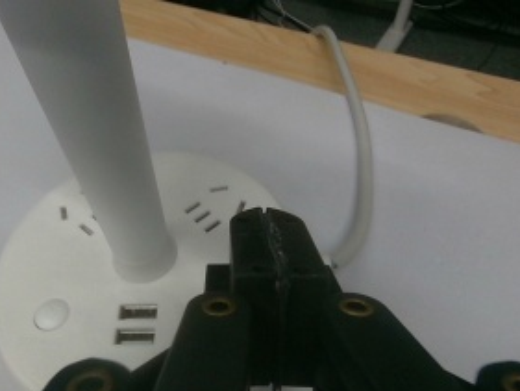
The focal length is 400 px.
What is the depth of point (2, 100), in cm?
26.5
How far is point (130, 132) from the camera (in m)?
0.100
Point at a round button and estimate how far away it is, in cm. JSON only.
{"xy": [52, 314], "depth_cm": 14.0}
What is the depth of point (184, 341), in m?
0.064
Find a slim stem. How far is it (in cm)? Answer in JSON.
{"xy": [100, 139], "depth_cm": 9.7}
